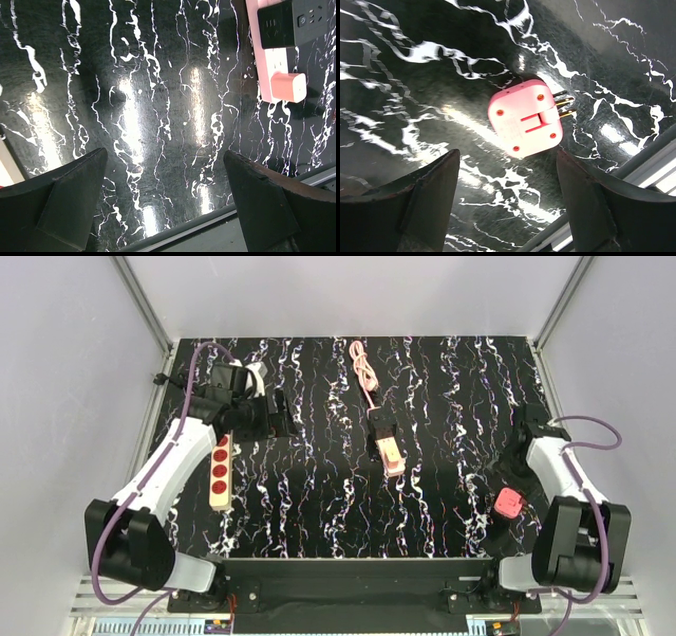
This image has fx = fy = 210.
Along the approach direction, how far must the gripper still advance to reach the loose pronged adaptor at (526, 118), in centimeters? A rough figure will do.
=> around 4 cm
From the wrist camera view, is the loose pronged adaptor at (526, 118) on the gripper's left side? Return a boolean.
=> false
